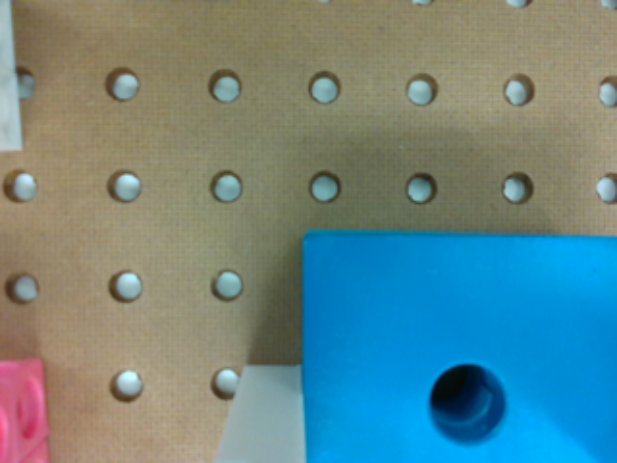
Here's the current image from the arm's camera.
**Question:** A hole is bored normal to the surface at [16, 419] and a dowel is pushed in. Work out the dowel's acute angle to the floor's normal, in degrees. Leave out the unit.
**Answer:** 85

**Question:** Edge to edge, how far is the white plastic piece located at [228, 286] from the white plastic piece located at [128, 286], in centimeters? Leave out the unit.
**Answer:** 1.8

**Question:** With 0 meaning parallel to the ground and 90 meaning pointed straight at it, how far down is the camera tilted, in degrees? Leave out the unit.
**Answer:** 87

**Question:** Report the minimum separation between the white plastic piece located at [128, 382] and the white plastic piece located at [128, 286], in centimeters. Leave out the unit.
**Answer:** 1.8

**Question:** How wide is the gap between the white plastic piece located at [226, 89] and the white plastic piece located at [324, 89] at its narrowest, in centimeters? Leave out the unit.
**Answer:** 1.8

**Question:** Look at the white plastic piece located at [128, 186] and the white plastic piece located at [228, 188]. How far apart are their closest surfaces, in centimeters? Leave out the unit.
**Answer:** 1.8

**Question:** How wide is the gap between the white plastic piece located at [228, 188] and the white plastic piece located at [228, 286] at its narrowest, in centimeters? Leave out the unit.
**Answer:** 1.7

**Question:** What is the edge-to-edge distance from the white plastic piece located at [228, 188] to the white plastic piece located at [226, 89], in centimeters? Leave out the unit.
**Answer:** 1.8

